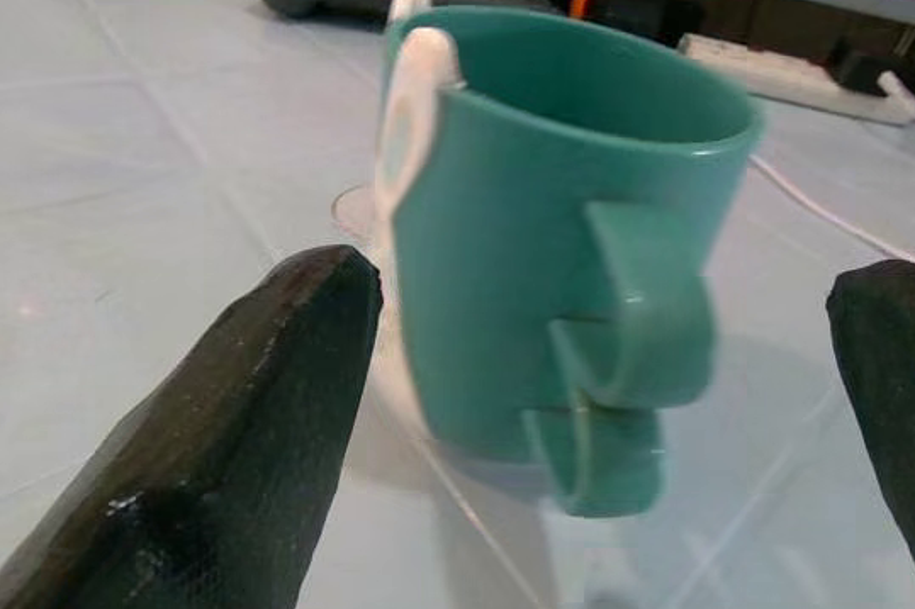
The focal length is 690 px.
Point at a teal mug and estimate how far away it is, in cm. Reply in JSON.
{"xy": [557, 177], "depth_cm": 11.7}
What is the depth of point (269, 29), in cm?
41.7
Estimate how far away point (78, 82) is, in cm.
30.3
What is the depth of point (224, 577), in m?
0.061
